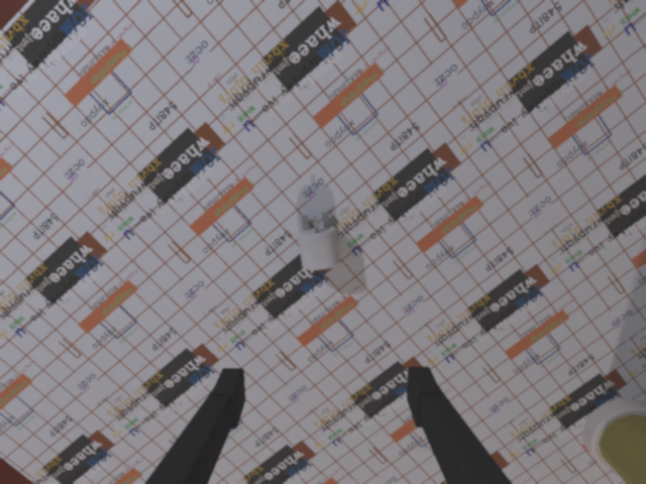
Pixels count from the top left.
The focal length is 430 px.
Question: Distance from the plug at (318, 244) to pixel (345, 365)?
Answer: 0.162 metres

Question: Depth of the plug at (318, 244) from the viewer?
Answer: 0.435 metres

Question: So how far is pixel (208, 273) from pixel (194, 164)?
Answer: 0.119 metres

Question: Which is closer to the camera if you compare pixel (520, 416) and pixel (194, 164)?
Answer: Pixel (194, 164)

Question: How far apart, point to point, are pixel (494, 22) and pixel (82, 86)?
Answer: 0.408 metres

Question: Camera-to-pixel (345, 365) range?
Answer: 0.506 metres

Question: Q: distance between pixel (520, 416) and pixel (182, 358)?
Answer: 0.415 metres

